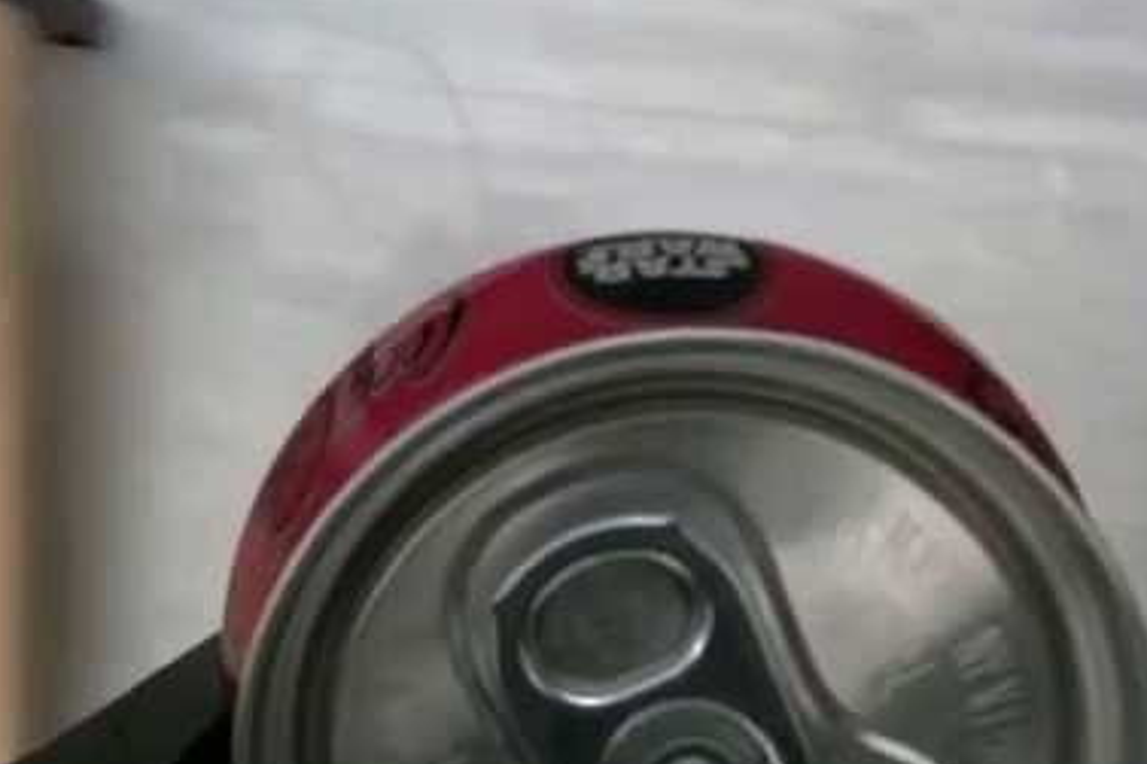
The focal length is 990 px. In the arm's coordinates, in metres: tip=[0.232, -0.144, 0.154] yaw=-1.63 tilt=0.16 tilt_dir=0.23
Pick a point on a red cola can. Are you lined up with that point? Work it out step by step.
Red cola can: pixel (698, 665)
Where the gripper would land: (639, 649)
Offset right in the picture ≈ 0.001 m
Offset up in the picture ≈ 0.015 m
Picture right, in the arm's axes = (cos(yaw), sin(yaw)) = (cos(-1.63), sin(-1.63)) = (-0.059, -0.998)
Picture up, in the arm's axes = (-sin(yaw), cos(yaw)) = (0.998, -0.059)
Move = offset right · picture right + offset up · picture up = 0.001 · (-0.059, -0.998) + 0.015 · (0.998, -0.059) = (0.015, -0.002) m
New position = tip + move = (0.232, -0.144) + (0.015, -0.002) = (0.247, -0.146) m
Distance to move = √(0.015² + (-0.002)²) = 0.015 m
Lined up (within 0.02 m)? 0.015 < 0.02, so yes
